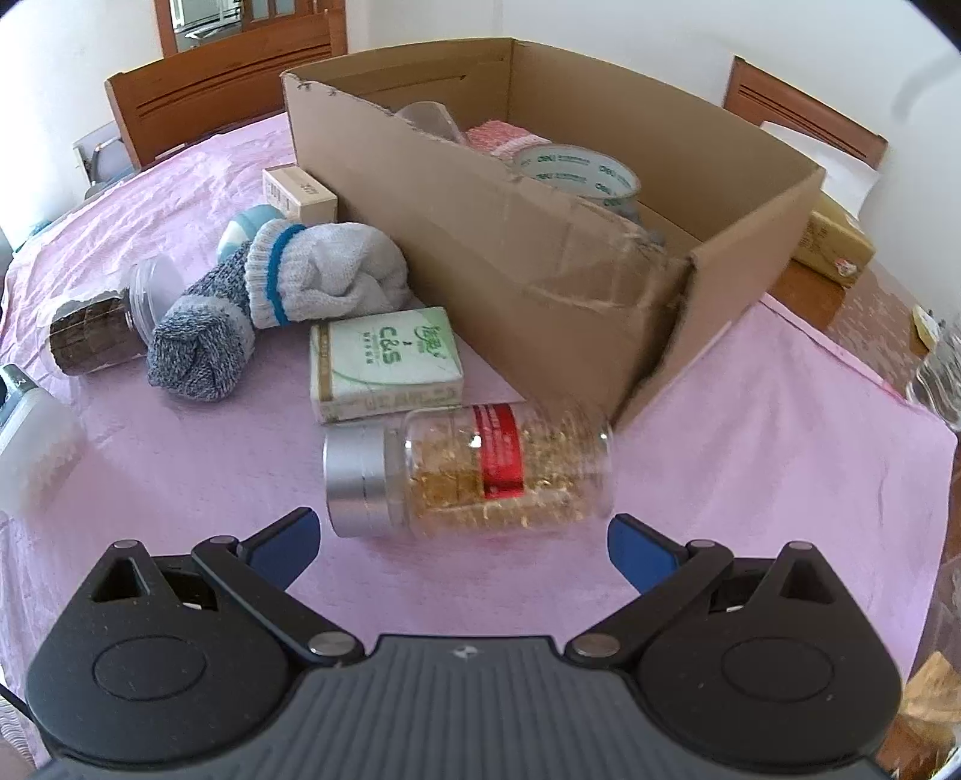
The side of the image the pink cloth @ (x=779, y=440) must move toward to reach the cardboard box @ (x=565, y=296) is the left.
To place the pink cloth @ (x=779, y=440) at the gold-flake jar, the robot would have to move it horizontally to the left in the image.
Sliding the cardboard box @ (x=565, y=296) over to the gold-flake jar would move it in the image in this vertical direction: down.
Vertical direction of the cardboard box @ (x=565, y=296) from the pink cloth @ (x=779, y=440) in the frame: up
